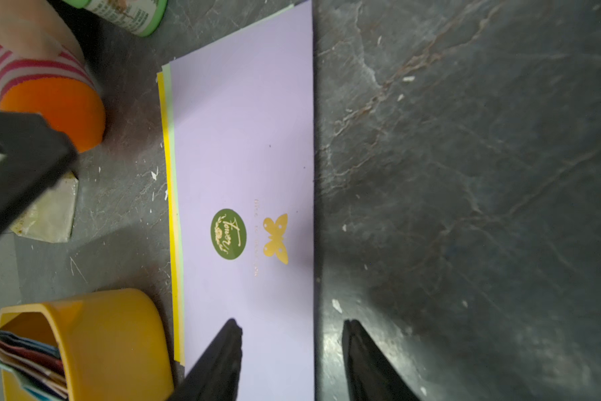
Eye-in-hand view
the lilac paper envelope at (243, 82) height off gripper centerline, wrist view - up 9 centimetres
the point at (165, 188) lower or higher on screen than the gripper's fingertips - higher
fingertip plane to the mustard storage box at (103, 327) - 4 centimetres
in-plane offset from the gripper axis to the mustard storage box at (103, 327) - left 14 centimetres; down 6 centimetres
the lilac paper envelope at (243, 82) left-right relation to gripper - left
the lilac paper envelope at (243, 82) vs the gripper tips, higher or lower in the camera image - higher
